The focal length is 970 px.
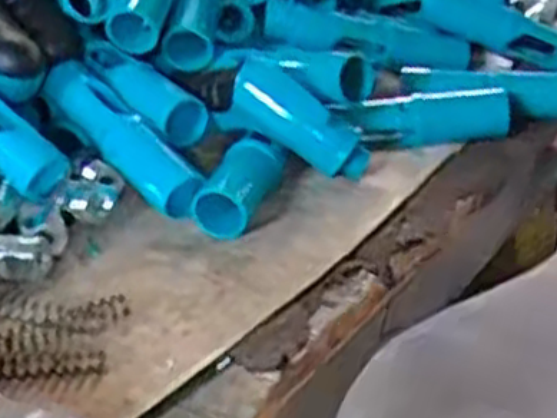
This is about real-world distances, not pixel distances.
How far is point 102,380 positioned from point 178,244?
0.107m

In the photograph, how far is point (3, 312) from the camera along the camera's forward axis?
462 mm

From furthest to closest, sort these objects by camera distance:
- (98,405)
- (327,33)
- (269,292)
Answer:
(327,33) > (269,292) > (98,405)

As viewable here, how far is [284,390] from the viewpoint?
427 millimetres

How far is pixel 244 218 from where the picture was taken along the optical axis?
52.8 centimetres

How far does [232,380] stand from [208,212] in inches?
5.14

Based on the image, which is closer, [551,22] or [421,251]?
[421,251]

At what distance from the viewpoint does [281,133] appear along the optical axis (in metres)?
0.574

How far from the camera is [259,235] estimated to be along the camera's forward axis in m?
0.534

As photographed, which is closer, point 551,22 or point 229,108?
point 229,108

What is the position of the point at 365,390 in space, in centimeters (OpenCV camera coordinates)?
(1.7, 3.6, 19.2)

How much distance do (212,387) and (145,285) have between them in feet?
0.297

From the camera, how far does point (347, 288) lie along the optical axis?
48.4 cm

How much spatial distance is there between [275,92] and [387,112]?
3.01 inches

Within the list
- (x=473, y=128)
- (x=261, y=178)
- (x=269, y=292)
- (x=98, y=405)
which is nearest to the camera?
(x=98, y=405)

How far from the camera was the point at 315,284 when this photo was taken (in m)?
0.489

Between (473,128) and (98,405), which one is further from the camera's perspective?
(473,128)

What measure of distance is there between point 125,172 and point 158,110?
4.4 centimetres

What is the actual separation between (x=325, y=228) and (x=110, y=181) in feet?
0.427

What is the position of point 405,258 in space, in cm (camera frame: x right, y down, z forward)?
(6.8, 2.6, 51.2)

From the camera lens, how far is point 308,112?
564mm

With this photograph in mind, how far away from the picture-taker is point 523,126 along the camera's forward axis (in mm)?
621

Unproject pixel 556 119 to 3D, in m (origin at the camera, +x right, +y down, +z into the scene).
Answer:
(0.184, -0.060, 0.628)
